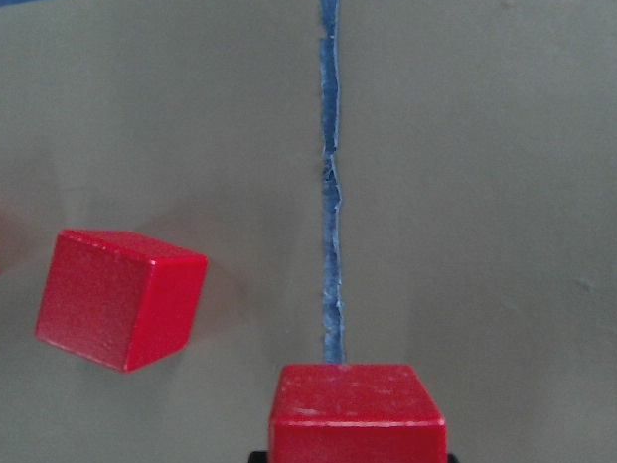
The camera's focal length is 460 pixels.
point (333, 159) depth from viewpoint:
21.9 cm
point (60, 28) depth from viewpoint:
25.8 cm
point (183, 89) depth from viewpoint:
23.9 cm
